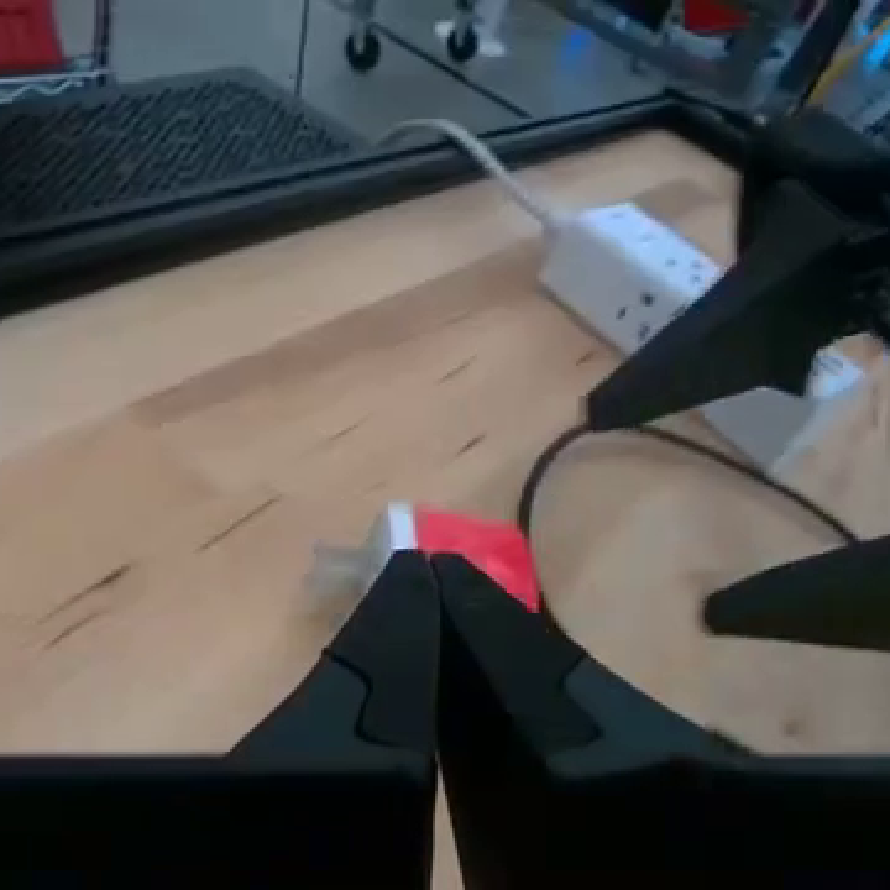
To face the white power strip head-on, the hand should translate 4.2 in to the right and 0.4 in up.
In this image, the depth of the white power strip is roughly 13.7 in.
Looking down the gripper's axis, the fingertips are behind the small red charger block at 423,530 by 3.5 in.
